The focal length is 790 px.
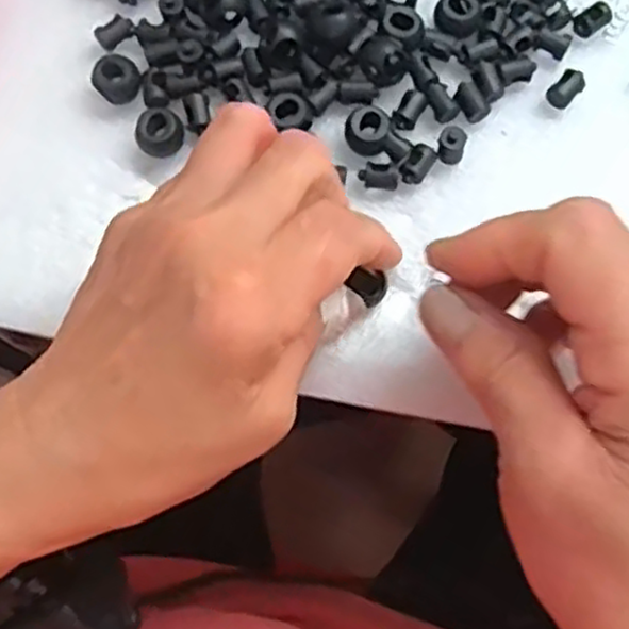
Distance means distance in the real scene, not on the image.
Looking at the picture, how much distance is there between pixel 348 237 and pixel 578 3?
151 millimetres

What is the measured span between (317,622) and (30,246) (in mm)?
251

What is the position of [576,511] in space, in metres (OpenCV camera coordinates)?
(0.062, 0.046, 0.182)

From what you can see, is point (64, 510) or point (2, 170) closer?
point (64, 510)

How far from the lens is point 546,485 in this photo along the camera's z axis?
0.604 ft

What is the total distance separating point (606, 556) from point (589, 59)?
19.8 centimetres

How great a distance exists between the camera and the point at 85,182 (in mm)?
297

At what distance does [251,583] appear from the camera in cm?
44.8

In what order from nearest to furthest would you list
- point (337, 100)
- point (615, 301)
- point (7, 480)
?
1. point (615, 301)
2. point (7, 480)
3. point (337, 100)

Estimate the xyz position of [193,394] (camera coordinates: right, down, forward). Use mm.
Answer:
(-31, 21, 203)

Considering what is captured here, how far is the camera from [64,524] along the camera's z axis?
0.218 meters

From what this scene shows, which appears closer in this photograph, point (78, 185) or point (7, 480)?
point (7, 480)

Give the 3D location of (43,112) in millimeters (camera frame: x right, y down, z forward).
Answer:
(-102, -76, 304)

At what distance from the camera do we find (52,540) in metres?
0.223

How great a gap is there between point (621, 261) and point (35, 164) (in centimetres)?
21.5

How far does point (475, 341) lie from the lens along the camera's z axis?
0.711 ft

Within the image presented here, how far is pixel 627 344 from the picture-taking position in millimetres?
178

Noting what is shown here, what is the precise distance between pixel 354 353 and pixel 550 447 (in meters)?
0.101

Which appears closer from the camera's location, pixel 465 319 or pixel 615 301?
pixel 615 301

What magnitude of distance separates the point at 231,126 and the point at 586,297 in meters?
0.121

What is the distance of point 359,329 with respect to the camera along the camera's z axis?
0.278 metres

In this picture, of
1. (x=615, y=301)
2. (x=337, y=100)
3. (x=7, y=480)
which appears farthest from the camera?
(x=337, y=100)

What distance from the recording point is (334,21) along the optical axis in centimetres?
28.8
